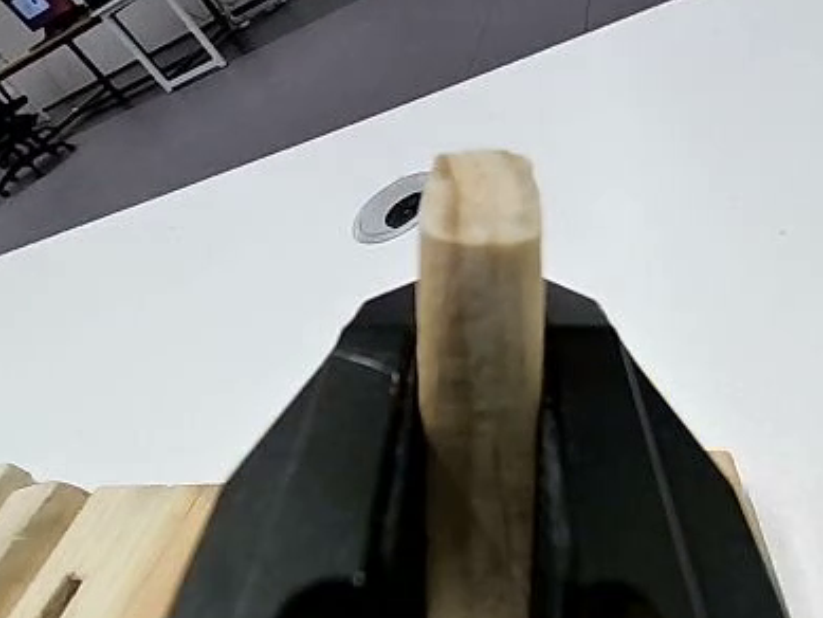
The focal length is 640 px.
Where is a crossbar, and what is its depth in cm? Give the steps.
Location: (479, 401)
Opposite edges: (424, 433), (536, 433)
Size in the image = 536 - 424 = 112 px
True size ~ 1.2 cm
Distance from the camera = focal length * true size / size in the image = 640 * 1.2 / 112 = 6.9 cm
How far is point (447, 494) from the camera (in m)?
0.07
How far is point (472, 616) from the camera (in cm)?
7.2
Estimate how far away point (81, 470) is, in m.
0.31
